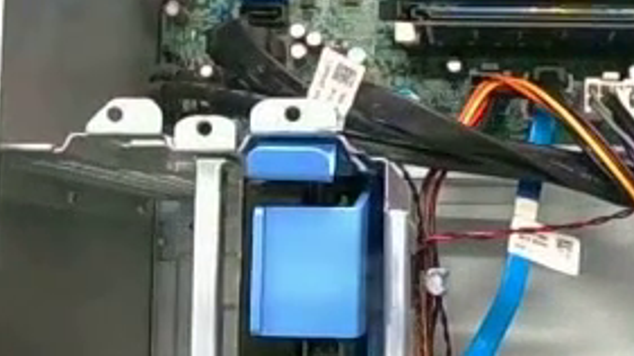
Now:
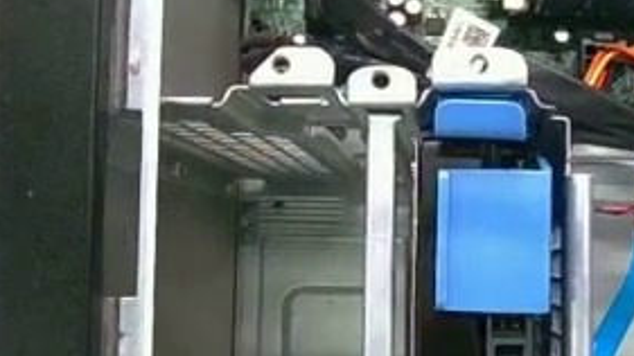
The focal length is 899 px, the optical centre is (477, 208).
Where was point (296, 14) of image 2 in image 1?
[205, 46]
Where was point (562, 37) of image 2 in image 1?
[455, 66]
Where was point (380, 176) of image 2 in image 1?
[205, 214]
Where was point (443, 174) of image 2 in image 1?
[258, 211]
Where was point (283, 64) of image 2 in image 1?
[116, 113]
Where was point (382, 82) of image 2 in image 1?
[205, 130]
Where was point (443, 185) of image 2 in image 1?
[257, 222]
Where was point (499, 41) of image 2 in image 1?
[398, 70]
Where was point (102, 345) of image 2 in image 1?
out of view
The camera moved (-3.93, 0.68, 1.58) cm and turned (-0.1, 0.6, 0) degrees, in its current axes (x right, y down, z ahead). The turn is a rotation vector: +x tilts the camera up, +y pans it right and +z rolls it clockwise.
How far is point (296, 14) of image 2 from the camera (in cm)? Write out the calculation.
In image 1: (205, 46)
Lens distortion: small
With the camera's turn undone = (205, 46) rotated by (0.1, -0.6, 0) degrees = (195, 44)
Disparity in x = 195 − 296 = -101 px
Pixels from centre = 195 − 477 = -282 px
Depth = (focal length × move right − pixels from centre × move ahead) ÷ disparity = (899 × (-3.93) − (-282) × 1.58) ÷ (-101) = (-3533.07 − (-445.56)) ÷ (-101) = -3087.51 ÷ (-101) = 30.6 cm
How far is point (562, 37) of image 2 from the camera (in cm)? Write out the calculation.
In image 1: (455, 66)
Lens distortion: small
With the camera's turn undone = (455, 66) rotated by (0.1, -0.6, 0) degrees = (446, 64)
Disparity in x = 446 − 562 = -116 px
Pixels from centre = 446 − 477 = -31 px
Depth = (focal length × move right − pixels from centre × move ahead) ÷ disparity = (899 × (-3.93) − (-31) × 1.58) ÷ (-116) = (-3533.07 − (-48.98)) ÷ (-116) = -3484.09 ÷ (-116) = 30.0 cm
